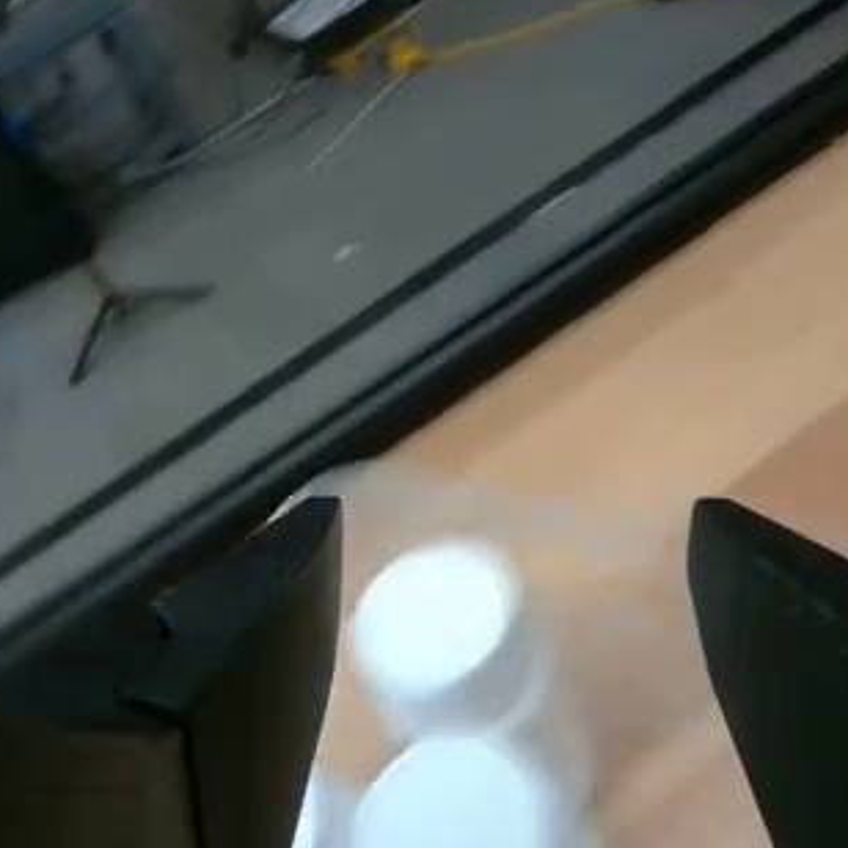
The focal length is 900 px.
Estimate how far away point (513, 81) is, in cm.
241.9
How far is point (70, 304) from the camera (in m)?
2.447
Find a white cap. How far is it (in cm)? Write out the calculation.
Pixel: (444, 637)
Opposite edges: (356, 665), (525, 615)
Apparent span = sqrt((525 - 356)^2 + (665 - 615)^2) = 176 px
Actual span ≈ 3.7 cm
Distance = focal length * actual span / apparent span = 900 * 3.7 / 176 = 18.9 cm
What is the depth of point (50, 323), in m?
2.394
